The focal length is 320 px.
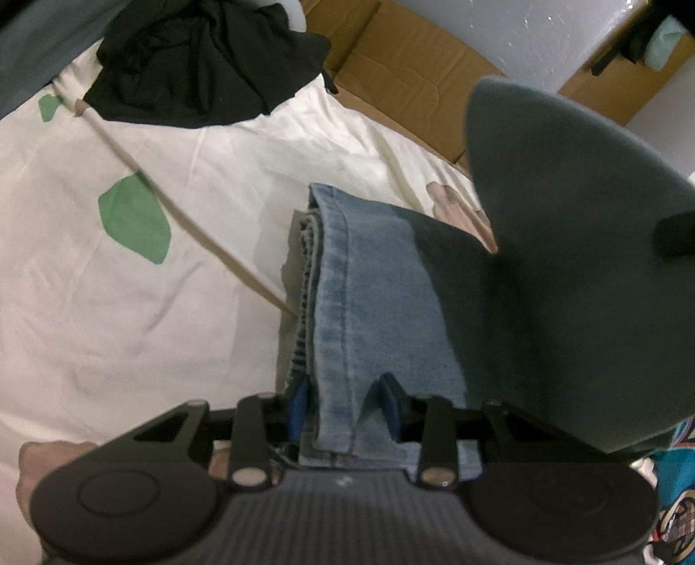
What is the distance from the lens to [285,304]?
23.1 cm

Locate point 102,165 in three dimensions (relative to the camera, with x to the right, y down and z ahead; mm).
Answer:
(-203, -118, 191)

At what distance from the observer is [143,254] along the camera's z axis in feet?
0.617

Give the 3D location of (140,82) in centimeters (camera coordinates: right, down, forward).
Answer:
(-21.4, -23.3, 22.1)

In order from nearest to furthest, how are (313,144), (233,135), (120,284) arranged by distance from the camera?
(120,284)
(233,135)
(313,144)

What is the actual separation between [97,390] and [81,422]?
0.074 ft

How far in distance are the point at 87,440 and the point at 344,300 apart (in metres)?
0.171

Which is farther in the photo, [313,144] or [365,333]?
[313,144]

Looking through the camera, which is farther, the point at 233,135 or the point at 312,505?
the point at 233,135

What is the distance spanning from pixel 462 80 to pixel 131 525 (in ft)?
2.280

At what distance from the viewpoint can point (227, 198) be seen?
0.803 ft

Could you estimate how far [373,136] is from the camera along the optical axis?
42.5 centimetres

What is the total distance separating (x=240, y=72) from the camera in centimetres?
27.4

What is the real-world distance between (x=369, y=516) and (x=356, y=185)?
34.1 cm

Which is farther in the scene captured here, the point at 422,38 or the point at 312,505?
the point at 422,38

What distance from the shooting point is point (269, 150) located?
0.296 meters

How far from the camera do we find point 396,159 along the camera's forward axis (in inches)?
15.90

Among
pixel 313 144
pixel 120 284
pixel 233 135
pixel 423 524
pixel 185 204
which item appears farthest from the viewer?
pixel 313 144

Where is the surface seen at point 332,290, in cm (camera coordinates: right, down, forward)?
(-0.9, -1.1, 18.3)

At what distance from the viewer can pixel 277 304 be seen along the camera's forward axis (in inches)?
9.00

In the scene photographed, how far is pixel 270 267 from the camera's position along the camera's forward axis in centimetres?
23.9

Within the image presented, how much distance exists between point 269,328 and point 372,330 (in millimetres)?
77

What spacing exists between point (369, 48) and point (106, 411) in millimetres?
682
